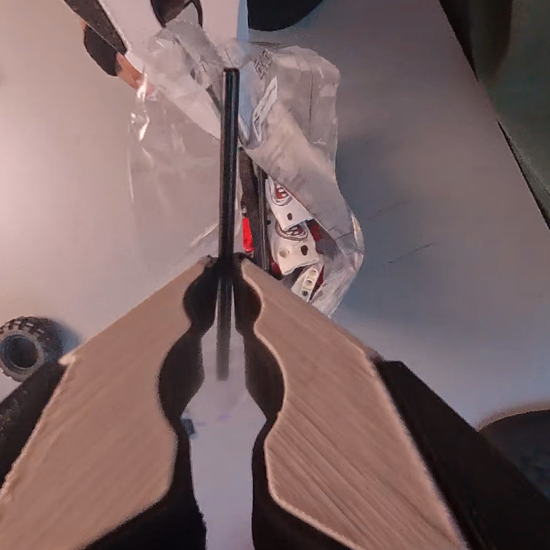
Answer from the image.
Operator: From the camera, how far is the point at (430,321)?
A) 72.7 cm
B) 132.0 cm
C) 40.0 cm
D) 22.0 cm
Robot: C) 40.0 cm
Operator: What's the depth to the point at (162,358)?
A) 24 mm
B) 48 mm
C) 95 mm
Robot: C) 95 mm
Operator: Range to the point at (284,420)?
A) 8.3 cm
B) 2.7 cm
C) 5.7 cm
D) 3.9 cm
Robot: A) 8.3 cm
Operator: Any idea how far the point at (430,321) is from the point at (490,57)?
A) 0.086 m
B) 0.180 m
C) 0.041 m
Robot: B) 0.180 m
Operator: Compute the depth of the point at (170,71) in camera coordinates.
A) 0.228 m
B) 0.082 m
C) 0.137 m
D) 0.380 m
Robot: A) 0.228 m
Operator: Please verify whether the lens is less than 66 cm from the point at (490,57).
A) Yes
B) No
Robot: A) Yes
